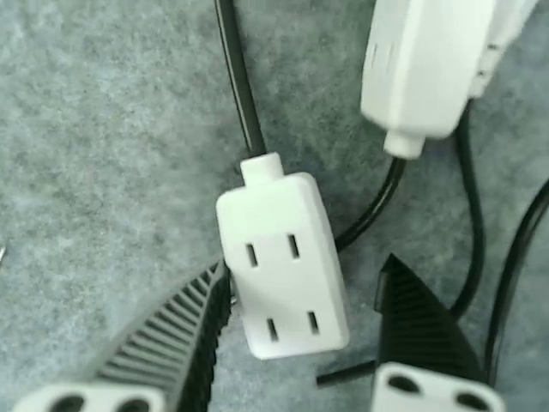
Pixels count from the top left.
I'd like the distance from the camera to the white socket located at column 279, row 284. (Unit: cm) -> 9.9
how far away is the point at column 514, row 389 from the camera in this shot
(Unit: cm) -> 13.3
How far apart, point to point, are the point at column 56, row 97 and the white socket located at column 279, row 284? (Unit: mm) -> 79
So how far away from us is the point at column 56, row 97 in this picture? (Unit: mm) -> 108
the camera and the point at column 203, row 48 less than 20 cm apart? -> yes
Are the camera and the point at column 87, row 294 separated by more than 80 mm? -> yes
